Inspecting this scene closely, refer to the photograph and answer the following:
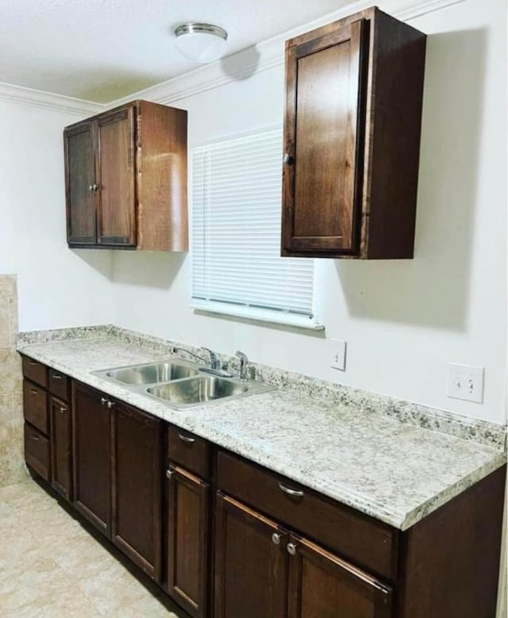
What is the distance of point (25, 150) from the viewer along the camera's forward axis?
125 inches

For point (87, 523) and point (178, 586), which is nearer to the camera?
point (178, 586)

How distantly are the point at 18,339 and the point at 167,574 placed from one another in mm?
1833

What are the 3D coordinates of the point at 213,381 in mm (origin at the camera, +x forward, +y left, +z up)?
(2559, 200, -361)

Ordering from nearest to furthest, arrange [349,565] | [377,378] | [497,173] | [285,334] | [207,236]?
[349,565] < [497,173] < [377,378] < [285,334] < [207,236]

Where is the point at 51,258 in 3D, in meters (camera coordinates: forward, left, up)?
(3.36, 1.33, 0.33)

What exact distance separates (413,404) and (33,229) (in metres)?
2.57

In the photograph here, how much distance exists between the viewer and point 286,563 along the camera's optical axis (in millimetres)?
1557

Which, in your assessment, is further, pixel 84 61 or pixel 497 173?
pixel 84 61

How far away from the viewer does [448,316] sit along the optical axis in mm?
1774

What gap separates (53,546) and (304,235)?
2.06 meters

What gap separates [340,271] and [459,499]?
0.99 metres

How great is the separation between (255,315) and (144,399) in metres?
0.68

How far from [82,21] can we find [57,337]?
77.6 inches

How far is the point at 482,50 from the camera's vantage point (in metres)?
1.65

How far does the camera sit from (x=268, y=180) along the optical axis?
2.40m

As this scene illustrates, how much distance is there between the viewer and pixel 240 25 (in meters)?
2.15

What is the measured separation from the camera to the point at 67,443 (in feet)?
9.18

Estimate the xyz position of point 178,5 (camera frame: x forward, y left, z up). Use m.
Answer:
(1.97, 0.29, 1.17)

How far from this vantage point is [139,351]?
313 cm

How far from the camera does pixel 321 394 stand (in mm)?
2197

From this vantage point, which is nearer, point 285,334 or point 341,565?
point 341,565

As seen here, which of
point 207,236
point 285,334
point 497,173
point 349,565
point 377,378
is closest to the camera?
point 349,565
